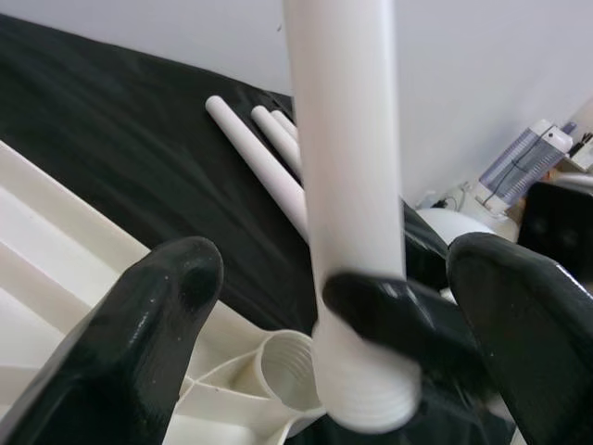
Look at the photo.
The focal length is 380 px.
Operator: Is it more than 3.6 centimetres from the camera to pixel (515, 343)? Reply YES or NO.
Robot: YES
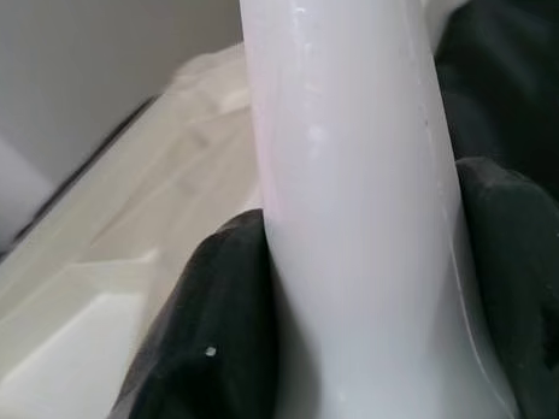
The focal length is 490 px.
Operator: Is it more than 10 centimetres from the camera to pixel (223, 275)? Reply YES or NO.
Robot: NO
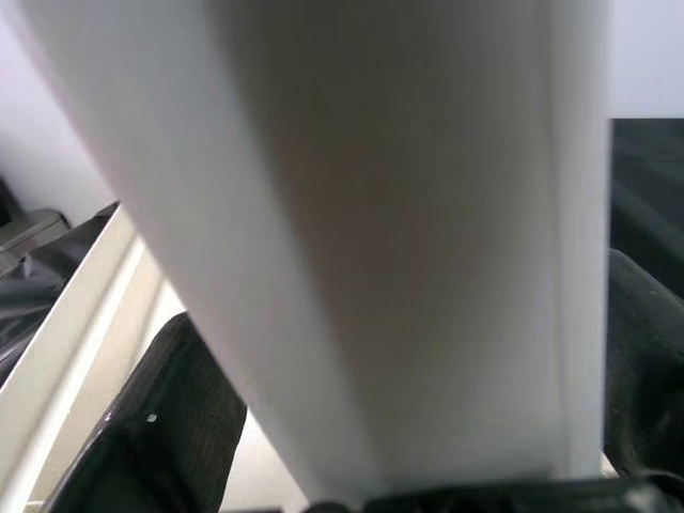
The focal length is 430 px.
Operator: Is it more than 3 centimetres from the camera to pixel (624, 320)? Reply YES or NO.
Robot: YES
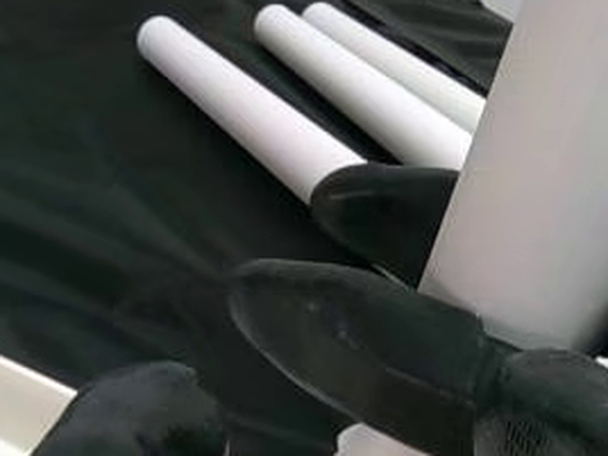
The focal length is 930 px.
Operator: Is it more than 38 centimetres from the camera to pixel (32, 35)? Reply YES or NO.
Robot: YES
